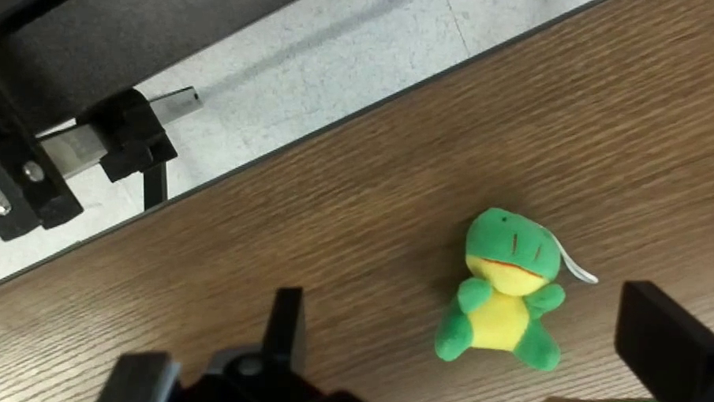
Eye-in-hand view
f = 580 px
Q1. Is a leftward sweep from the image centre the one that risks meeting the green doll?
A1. No

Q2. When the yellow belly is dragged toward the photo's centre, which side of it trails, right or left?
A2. Right

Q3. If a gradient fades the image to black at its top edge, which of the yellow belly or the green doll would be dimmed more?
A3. The green doll

